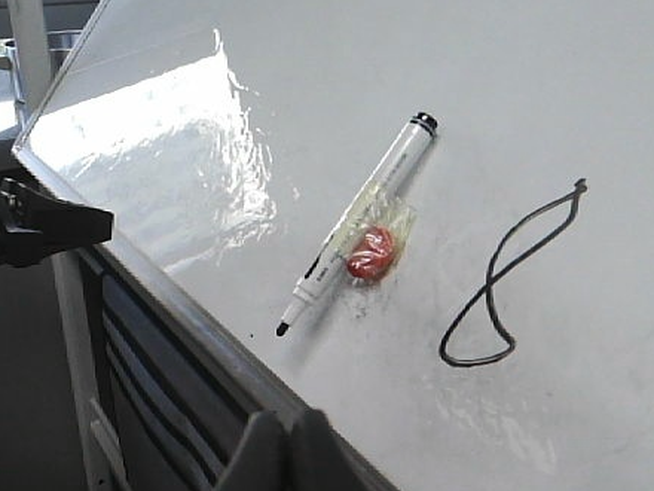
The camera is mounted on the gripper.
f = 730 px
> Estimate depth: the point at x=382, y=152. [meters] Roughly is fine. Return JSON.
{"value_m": 0.41}
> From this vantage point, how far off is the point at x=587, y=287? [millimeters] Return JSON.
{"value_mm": 297}
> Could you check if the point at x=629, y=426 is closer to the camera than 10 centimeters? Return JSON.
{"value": false}
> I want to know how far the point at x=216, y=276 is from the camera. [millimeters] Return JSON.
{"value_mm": 480}
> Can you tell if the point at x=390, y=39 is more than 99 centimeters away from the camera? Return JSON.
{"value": false}
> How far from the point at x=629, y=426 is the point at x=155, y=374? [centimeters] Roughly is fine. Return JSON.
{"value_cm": 38}
